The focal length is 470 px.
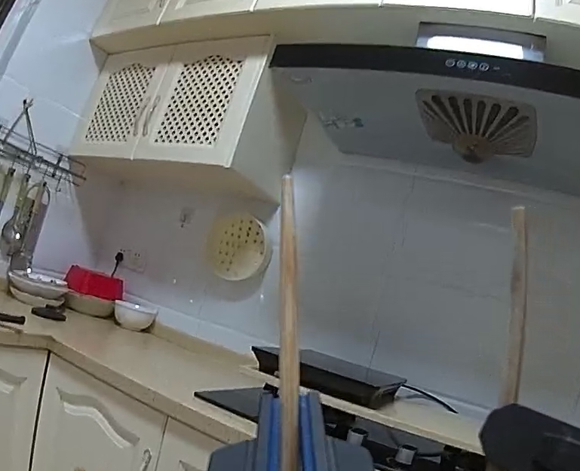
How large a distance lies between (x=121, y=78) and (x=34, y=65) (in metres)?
0.333

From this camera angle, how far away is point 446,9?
3.149ft

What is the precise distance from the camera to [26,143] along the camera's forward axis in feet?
4.640

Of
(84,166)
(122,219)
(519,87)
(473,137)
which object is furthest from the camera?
(122,219)

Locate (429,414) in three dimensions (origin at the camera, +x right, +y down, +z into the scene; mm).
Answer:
(318, 398, 958)

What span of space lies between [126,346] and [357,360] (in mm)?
653

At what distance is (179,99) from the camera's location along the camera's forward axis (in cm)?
139.0

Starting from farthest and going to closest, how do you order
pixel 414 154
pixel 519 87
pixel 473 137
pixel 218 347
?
1. pixel 218 347
2. pixel 414 154
3. pixel 473 137
4. pixel 519 87

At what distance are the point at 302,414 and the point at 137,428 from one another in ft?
2.830

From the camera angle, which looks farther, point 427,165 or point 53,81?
point 53,81

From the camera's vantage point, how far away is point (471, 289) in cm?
119.7

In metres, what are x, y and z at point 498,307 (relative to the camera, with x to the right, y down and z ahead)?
(0.562, 0.181, 1.153)

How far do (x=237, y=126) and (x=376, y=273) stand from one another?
0.569 m

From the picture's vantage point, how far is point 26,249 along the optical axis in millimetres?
1473

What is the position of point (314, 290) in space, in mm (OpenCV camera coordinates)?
(73, 165, 1387)

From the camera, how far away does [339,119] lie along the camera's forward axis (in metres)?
1.254

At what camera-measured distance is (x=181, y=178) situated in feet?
4.955

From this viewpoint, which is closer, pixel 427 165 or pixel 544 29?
pixel 544 29

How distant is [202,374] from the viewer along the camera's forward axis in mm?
1119

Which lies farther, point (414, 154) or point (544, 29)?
point (414, 154)

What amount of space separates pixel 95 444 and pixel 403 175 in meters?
1.106

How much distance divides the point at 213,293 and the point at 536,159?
42.48 inches

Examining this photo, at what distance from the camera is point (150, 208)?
1741 mm
